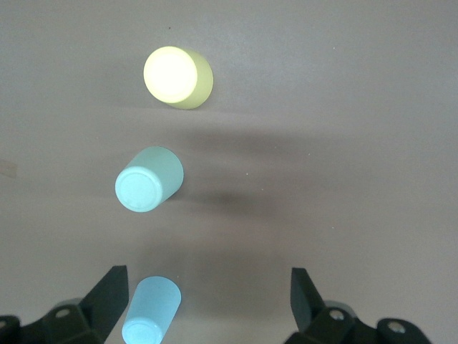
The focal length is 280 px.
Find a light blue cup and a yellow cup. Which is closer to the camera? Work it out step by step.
Light blue cup: at (152, 177), depth ≈ 31.4 cm
Yellow cup: at (177, 73), depth ≈ 28.4 cm
Depths: 28.4 < 31.4
Closer: yellow cup
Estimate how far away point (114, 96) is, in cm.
37.2
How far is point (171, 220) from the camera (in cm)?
41.9
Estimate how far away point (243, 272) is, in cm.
44.0
